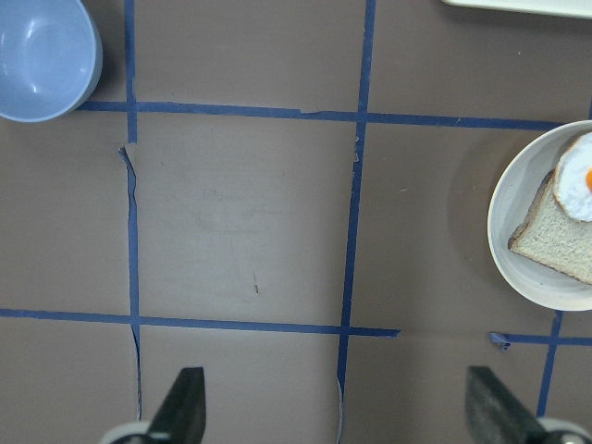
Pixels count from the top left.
If the gripper moves 100 mm in the direction it points, is it still short of the bread, or not?
yes

Which side would I find the bread on relative to my fingers, left or right?
right

The gripper tips — how far from the plate at 543,286?
403 mm

